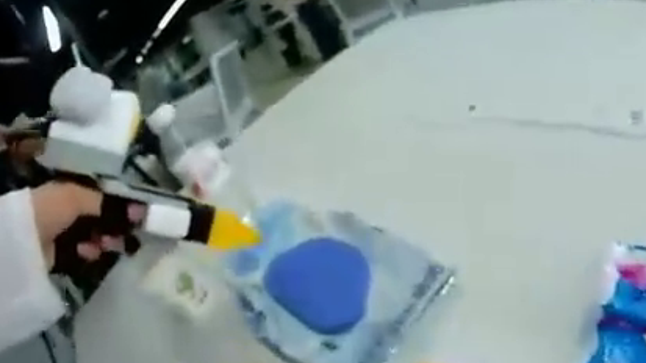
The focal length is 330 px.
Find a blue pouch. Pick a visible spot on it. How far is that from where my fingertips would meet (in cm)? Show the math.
Where the fingertips would meet: pixel (361, 355), depth ≈ 12.8 cm
Blue pouch: pixel (366, 324), depth ≈ 21.6 cm
Forward = object depth - fingertip depth = 21.6 - 12.8 = 8.8 cm
Right of the fingertips ≈ 1.1 cm
Down from the fingertips ≈ 1.5 cm
Distance = √(forward² + right² + down²) = √(8.8² + 1.1² + 1.5²) = 9.0 cm
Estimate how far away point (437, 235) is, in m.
0.25
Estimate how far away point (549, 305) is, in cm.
16.6
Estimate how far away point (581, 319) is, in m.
0.15
